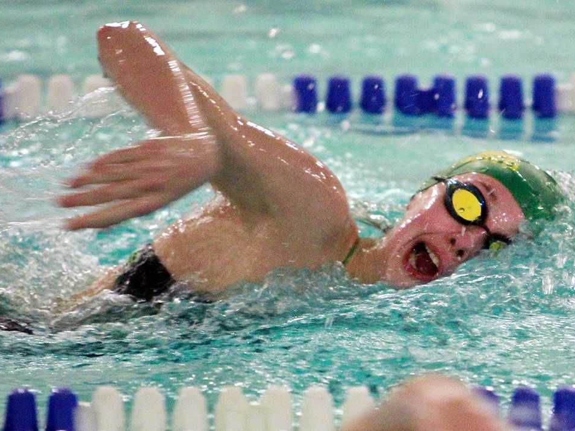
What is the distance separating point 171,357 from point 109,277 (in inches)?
23.2

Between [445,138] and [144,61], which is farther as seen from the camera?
[445,138]

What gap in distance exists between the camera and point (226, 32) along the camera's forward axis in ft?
43.1

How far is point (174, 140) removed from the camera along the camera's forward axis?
12.8 ft

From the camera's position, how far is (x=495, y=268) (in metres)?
5.29

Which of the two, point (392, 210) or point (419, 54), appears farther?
point (419, 54)

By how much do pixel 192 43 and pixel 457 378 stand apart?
8.19m

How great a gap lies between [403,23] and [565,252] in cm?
821

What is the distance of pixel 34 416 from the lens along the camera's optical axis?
14.0 feet

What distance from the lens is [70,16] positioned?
45.7ft

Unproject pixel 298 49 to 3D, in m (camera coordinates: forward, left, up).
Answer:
(12.46, -0.06, 0.96)

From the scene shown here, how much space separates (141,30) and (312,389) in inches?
39.6

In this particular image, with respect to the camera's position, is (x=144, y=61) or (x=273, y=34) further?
(x=273, y=34)

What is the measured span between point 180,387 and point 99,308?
1.91 feet

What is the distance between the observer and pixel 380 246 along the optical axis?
204 inches

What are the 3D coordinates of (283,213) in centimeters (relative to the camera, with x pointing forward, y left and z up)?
(479, 1, 0)

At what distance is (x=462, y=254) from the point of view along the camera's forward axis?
5.18 m

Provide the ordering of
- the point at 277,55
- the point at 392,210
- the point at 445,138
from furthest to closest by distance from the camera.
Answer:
1. the point at 277,55
2. the point at 445,138
3. the point at 392,210

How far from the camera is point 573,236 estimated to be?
551 centimetres

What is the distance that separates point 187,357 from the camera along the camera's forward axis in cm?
478

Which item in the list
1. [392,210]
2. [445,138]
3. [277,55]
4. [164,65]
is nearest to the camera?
[164,65]

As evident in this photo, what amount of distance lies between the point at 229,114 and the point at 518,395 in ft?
3.05

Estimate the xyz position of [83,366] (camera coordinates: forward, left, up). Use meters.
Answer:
(4.73, 0.45, -0.33)
